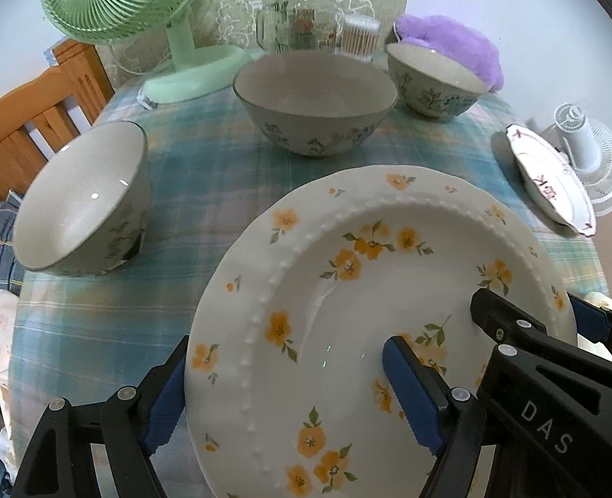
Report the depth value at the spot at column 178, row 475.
11 cm
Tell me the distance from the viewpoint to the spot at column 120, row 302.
16 cm
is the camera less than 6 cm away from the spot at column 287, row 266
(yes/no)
No
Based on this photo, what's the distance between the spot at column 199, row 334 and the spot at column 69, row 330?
16 cm
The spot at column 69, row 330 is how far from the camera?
14 cm
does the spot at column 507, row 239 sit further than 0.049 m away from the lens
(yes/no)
Yes
